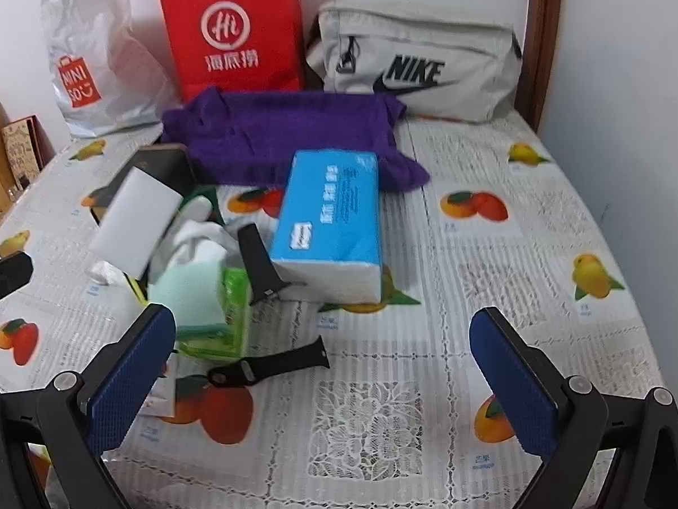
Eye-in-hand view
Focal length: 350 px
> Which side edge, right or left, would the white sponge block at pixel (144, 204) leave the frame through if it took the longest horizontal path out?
Right.
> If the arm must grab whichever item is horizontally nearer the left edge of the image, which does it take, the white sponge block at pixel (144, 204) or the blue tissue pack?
The white sponge block.
